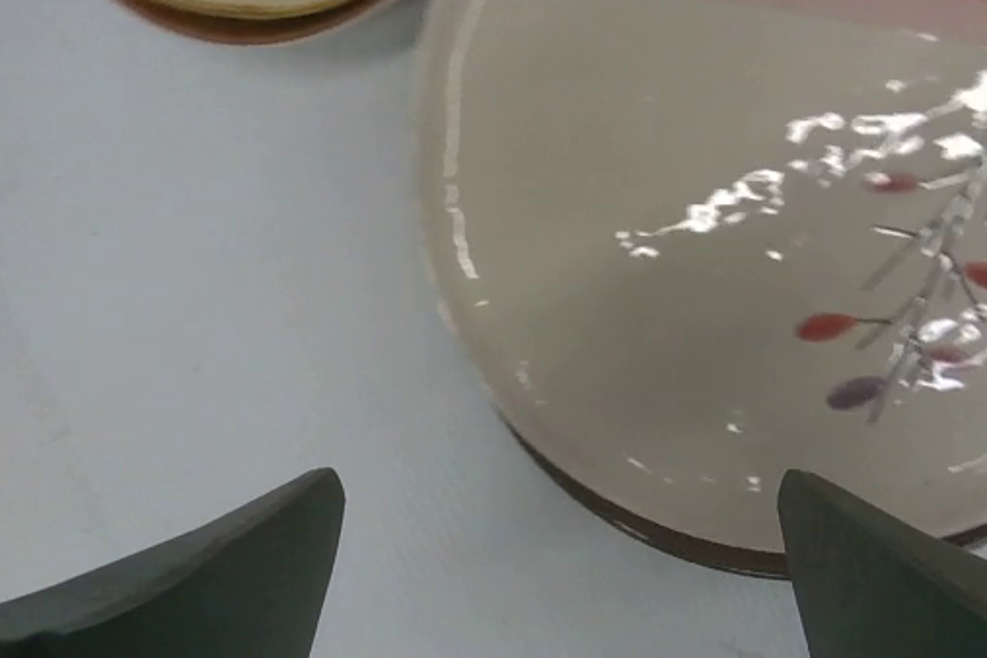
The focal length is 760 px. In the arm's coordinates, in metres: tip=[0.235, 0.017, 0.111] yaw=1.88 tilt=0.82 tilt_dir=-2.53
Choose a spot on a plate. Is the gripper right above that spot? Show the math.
Plate: pixel (781, 201)
Spot straight below the gripper: (639, 433)
Error right in the picture ≈ 0.039 m
Error up in the picture ≈ 0.063 m
Picture right, in the arm's axes = (cos(yaw), sin(yaw)) = (cos(1.88), sin(1.88)) = (-0.304, 0.953)
Picture up, in the arm's axes = (-sin(yaw), cos(yaw)) = (-0.953, -0.304)
Move = error right × picture right + error up × picture up = 0.039 × (-0.304, 0.953) + 0.063 × (-0.953, -0.304) = (-0.072, 0.018) m
New position = tip + move = (0.235, 0.017) + (-0.072, 0.018) = (0.163, 0.035) m
Distance to move = √((-0.072)² + 0.018²) = 0.074 m
Lined up (within 0.02 m)? 0.074 ≥ 0.02, so no
